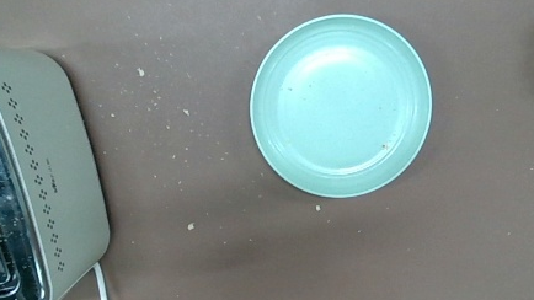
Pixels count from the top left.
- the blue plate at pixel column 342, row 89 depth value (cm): 53.4
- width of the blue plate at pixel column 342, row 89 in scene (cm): 19.9
